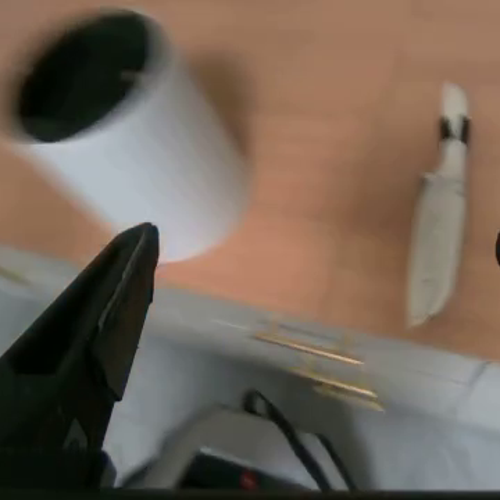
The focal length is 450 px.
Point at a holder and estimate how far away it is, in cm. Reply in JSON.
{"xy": [127, 132], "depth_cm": 33.9}
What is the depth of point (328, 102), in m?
0.571
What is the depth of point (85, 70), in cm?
38.5
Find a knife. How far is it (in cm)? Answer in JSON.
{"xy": [439, 209], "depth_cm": 45.9}
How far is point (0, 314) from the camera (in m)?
1.319
